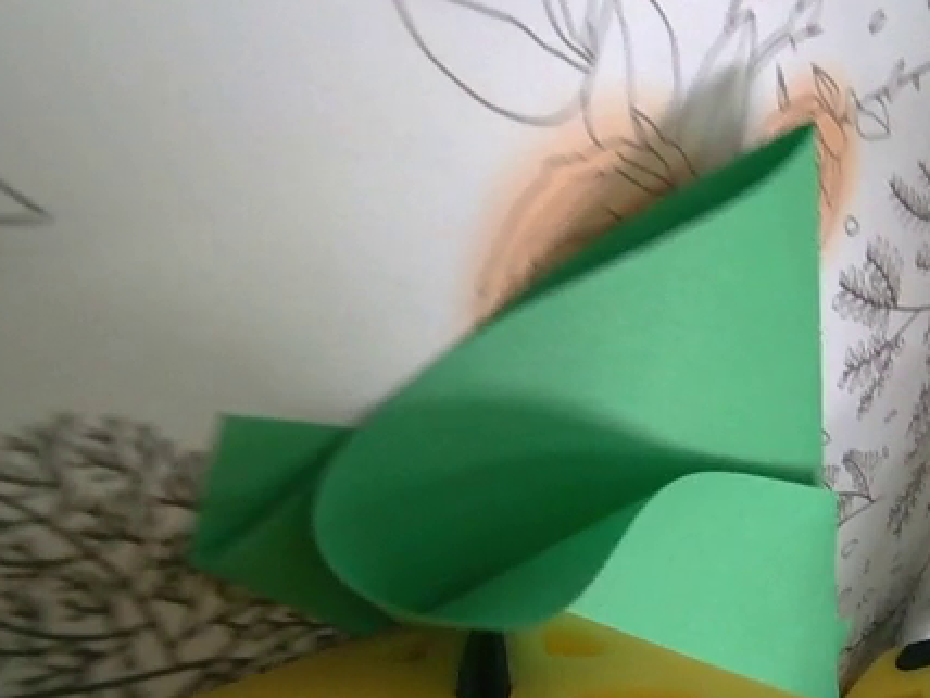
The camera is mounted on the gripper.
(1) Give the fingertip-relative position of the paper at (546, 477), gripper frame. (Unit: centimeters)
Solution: right: 0.7 centimetres, up: 1.8 centimetres and forward: 0.6 centimetres
